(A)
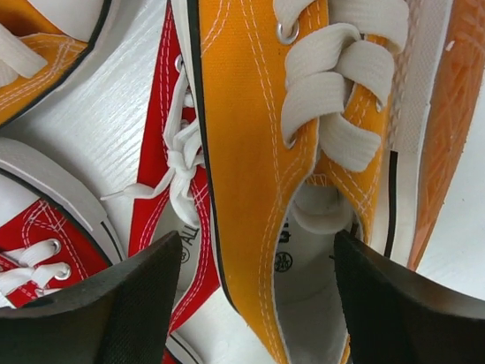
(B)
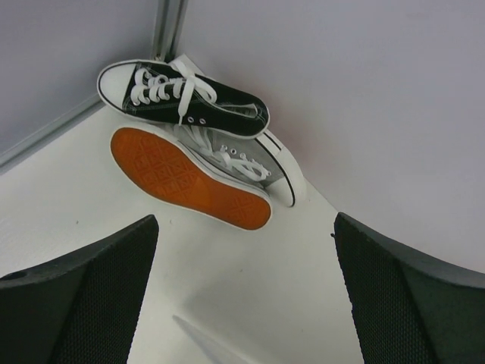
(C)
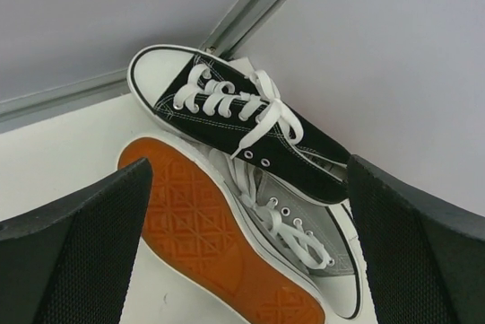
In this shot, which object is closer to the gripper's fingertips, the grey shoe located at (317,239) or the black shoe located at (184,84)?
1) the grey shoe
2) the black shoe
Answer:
2
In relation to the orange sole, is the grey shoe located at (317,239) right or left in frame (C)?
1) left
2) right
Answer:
2
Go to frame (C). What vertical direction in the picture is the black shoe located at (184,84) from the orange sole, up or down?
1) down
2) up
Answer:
2
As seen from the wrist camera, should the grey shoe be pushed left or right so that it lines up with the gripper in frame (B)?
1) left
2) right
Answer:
1
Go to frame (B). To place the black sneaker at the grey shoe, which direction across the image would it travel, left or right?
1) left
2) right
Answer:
2
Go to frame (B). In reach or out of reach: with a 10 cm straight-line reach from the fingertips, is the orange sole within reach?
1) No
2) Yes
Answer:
1
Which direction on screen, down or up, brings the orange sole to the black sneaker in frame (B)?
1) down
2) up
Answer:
2
